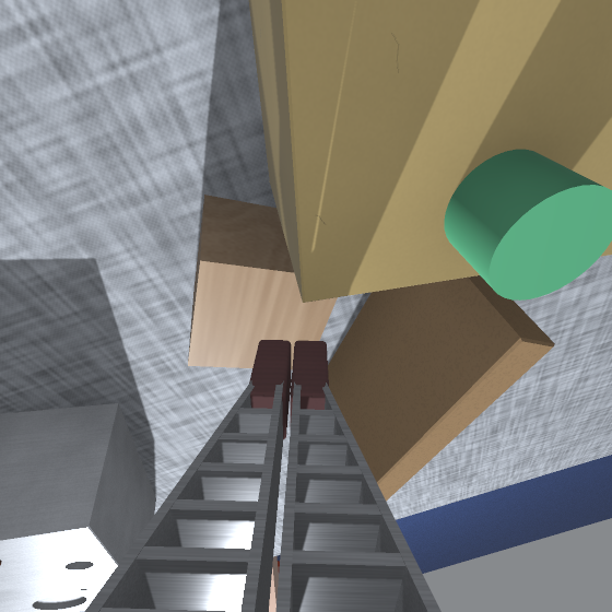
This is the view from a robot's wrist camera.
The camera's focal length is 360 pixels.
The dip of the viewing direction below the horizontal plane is 48°.
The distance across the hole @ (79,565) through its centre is 1.4 centimetres.
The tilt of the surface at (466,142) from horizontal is 0°.
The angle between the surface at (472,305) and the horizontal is 90°.
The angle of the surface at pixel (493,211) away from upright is 0°.
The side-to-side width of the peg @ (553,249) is 2.5 centimetres.
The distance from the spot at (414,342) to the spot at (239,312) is 7.8 centimetres.
